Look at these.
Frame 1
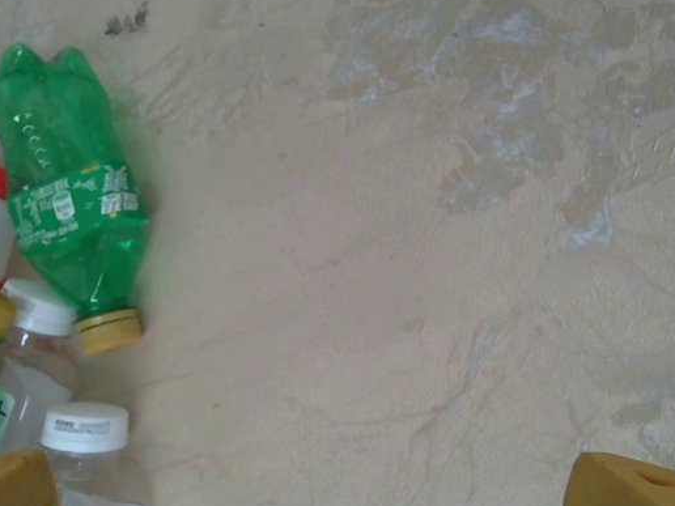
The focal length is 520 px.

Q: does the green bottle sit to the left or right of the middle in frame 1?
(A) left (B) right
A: A
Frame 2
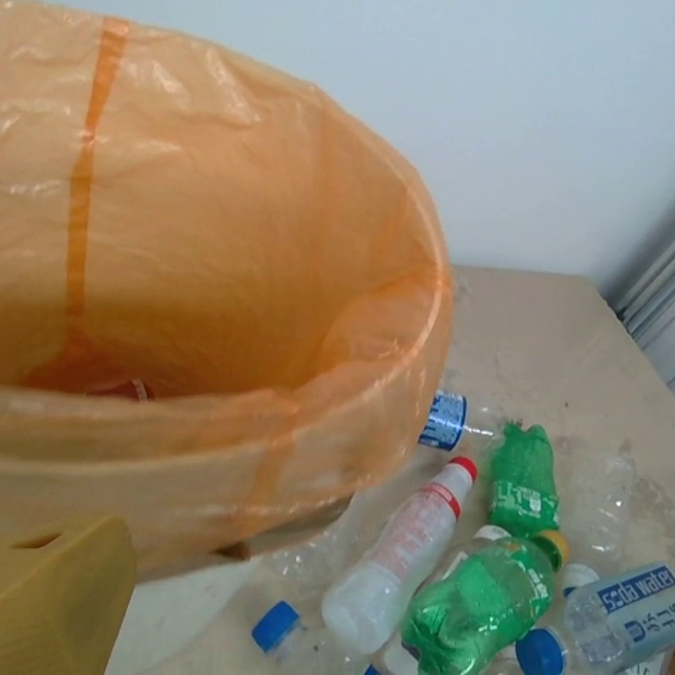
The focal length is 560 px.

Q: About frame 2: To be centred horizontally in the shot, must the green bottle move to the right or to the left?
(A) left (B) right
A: A
